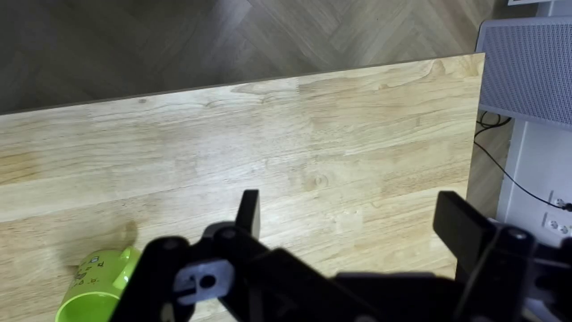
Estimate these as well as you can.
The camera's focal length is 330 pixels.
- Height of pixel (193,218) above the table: 0.0 centimetres
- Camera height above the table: 47.5 centimetres
